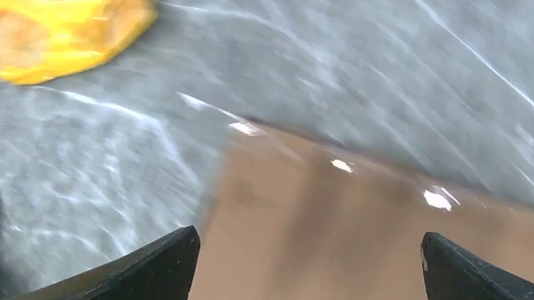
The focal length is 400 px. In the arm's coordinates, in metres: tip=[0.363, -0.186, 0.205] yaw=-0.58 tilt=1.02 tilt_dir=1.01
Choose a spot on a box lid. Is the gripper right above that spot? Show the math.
Box lid: pixel (387, 293)
Spot straight below the gripper: (321, 244)
Gap right in the image ≈ 0.046 m
Gap up in the image ≈ -0.033 m
Image right, in the arm's axes = (cos(yaw), sin(yaw)) = (cos(-0.58), sin(-0.58)) = (0.836, -0.548)
Image up, in the arm's axes = (-sin(yaw), cos(yaw)) = (0.548, 0.836)
Move = gap right · image right + gap up · image up = 0.046 · (0.836, -0.548) + (-0.033) · (0.548, 0.836) = (0.020, -0.053) m
Goal = tip + move = (0.363, -0.186) + (0.020, -0.053) = (0.383, -0.239) m
Distance to move = √(0.020² + (-0.053)²) = 0.057 m
Lined up (within 0.02 m)? 0.057 ≥ 0.02, so no
